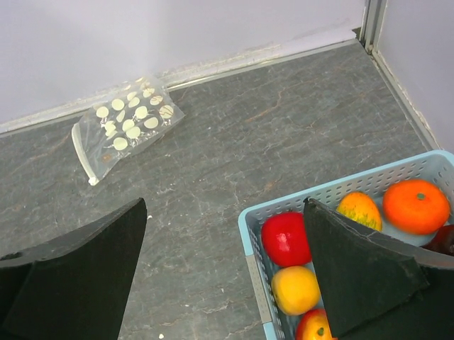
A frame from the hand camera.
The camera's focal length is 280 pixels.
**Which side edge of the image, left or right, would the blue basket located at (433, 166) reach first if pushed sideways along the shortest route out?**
right

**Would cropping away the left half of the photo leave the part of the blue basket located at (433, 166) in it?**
yes

